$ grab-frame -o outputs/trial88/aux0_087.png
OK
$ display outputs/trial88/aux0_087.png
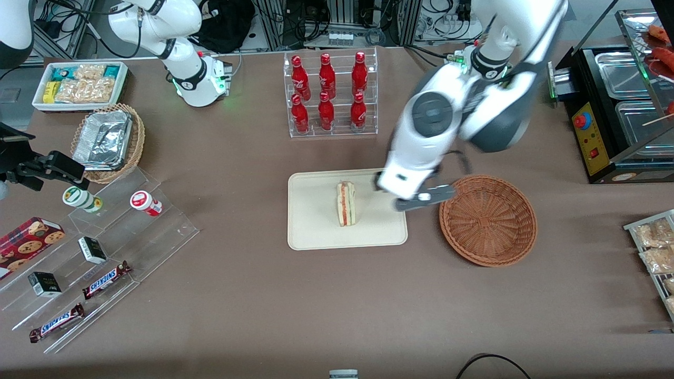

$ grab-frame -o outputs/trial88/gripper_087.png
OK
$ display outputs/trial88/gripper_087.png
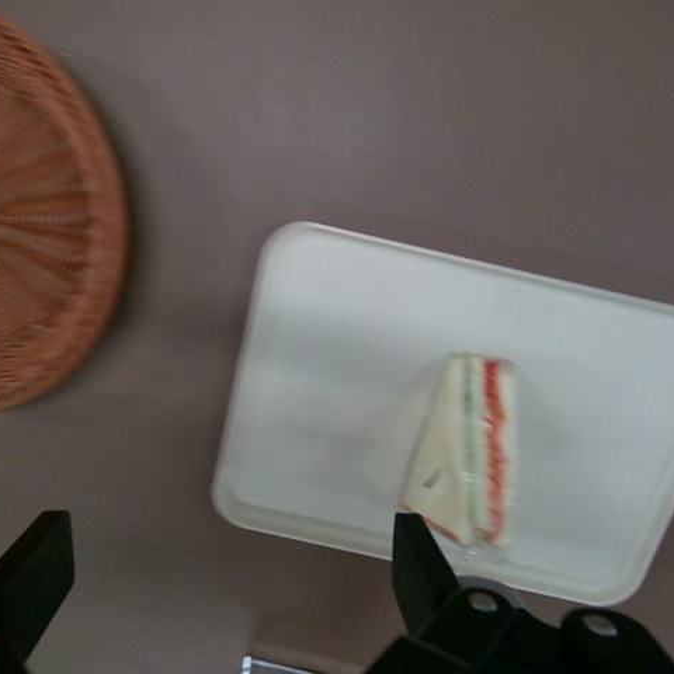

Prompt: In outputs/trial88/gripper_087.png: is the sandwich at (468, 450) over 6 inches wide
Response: No

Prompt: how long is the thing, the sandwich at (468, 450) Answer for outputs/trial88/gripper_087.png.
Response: 6.0 inches

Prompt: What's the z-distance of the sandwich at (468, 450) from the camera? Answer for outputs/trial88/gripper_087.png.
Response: 16.9 inches

